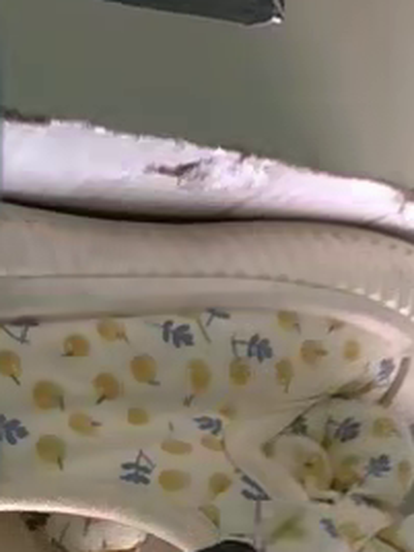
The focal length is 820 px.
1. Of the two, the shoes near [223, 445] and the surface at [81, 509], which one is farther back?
shoes near [223, 445]
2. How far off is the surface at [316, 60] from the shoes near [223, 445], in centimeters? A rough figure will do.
13
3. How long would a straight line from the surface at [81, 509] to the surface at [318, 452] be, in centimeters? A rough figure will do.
7
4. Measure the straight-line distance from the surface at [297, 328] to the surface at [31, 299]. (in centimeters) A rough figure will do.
8
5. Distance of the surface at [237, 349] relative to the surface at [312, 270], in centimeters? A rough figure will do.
3
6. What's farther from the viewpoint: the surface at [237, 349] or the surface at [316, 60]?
surface at [316, 60]
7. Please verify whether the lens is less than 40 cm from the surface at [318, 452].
Yes
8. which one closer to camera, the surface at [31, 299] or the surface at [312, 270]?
surface at [31, 299]
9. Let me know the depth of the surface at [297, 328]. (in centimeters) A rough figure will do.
23
